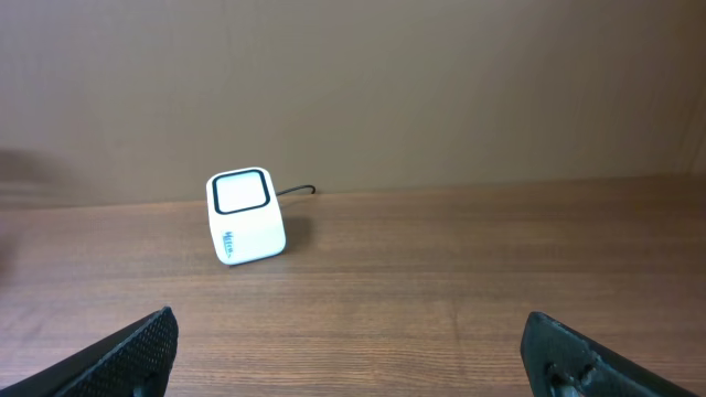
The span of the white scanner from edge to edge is 87 millimeters.
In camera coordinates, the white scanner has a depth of 448 millimeters.
